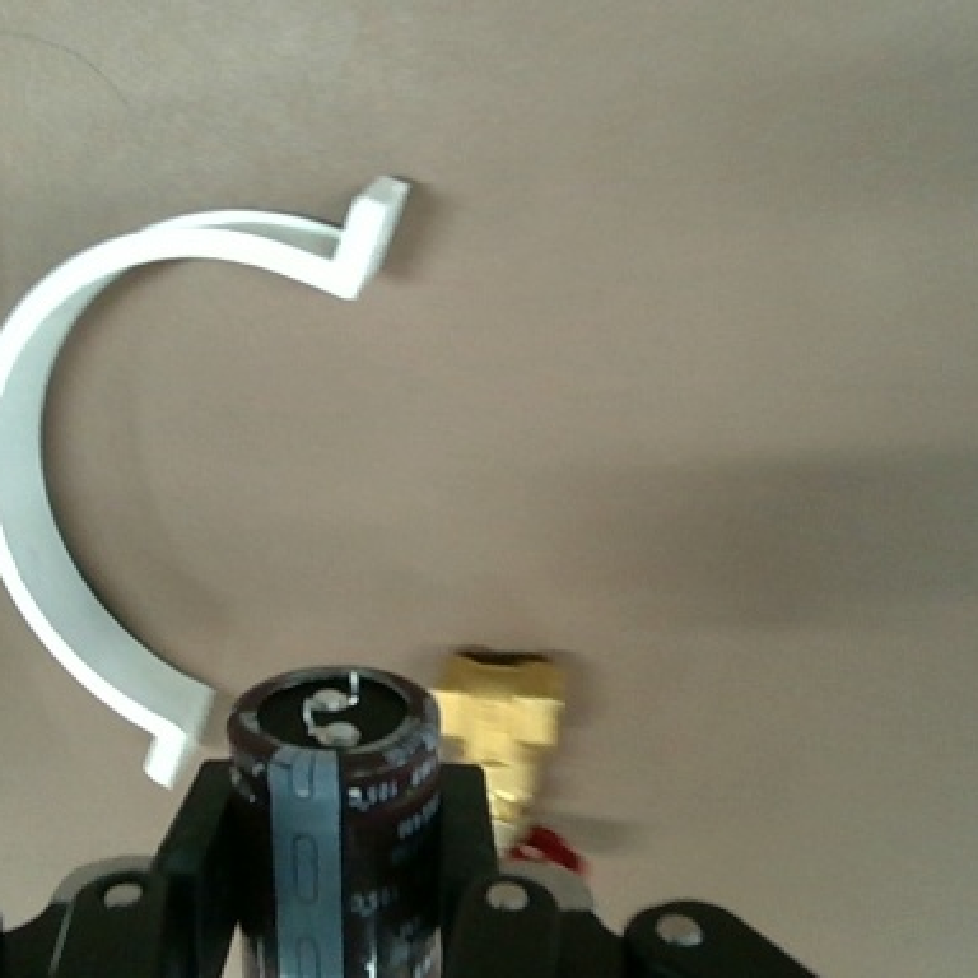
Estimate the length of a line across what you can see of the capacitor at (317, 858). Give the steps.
Physical size ≈ 2.6 cm
Endpoints: (245, 858), (434, 858)
Apparent size = 434 - 245 = 189 px
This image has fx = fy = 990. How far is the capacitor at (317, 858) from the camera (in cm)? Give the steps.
Distance from the camera = focal length × physical size / apparent size = 990 × 2.6 / 189 = 13.6 cm
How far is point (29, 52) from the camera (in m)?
0.26
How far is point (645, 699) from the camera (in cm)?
29.0
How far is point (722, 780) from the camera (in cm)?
29.4
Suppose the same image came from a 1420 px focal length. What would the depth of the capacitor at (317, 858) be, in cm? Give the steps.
Distance from the camera = focal length × physical size / apparent size = 1420 × 2.6 / 189 = 19.5 cm
